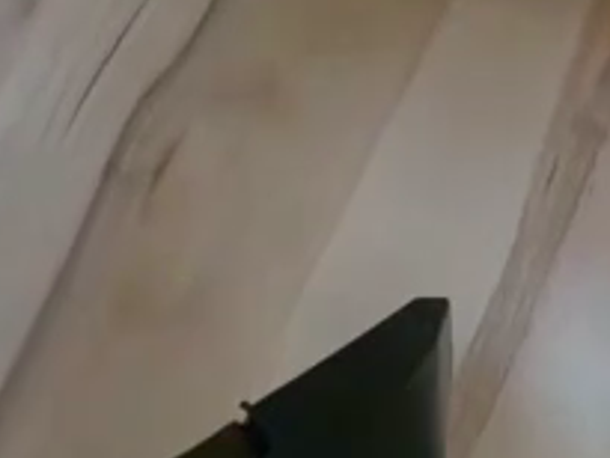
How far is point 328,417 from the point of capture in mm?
78

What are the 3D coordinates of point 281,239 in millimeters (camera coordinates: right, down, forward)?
(-5, 2, 252)

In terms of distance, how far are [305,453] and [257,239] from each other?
0.18 meters

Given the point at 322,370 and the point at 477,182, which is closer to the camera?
the point at 322,370

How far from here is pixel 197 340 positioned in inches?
9.85

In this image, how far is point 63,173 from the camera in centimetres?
25.5

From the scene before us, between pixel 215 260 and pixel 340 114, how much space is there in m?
0.05

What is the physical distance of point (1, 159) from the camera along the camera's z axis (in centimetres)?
25.6

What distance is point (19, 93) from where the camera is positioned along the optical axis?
25.7 cm

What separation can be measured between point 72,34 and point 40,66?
0.01m

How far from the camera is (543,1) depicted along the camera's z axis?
256mm

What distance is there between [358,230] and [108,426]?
0.07m

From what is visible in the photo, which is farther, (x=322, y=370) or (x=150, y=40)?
(x=150, y=40)

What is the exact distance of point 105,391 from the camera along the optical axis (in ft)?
0.82

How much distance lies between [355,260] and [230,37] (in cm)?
6.6

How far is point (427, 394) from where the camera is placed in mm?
90

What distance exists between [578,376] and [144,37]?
14.1cm

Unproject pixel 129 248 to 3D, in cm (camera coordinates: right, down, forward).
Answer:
(-4.1, 0.4, 25.3)

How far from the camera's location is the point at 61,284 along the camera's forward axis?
0.25 m

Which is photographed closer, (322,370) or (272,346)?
(322,370)

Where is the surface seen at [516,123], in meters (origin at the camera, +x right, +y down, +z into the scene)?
(0.056, -0.028, 0.253)
